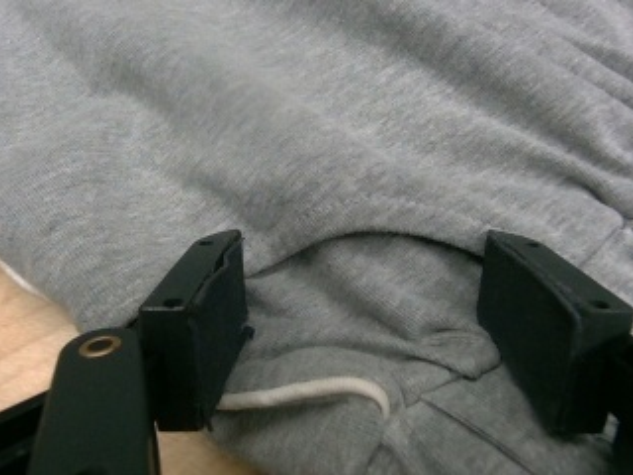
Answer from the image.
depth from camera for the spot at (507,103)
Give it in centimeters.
The spot at (507,103) sits about 12 cm away.
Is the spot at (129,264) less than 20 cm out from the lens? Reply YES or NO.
YES
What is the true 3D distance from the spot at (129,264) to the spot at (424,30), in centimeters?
That's roughly 11 cm.
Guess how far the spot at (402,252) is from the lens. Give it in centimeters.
Estimated at 10 cm.
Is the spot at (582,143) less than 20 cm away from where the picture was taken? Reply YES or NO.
YES
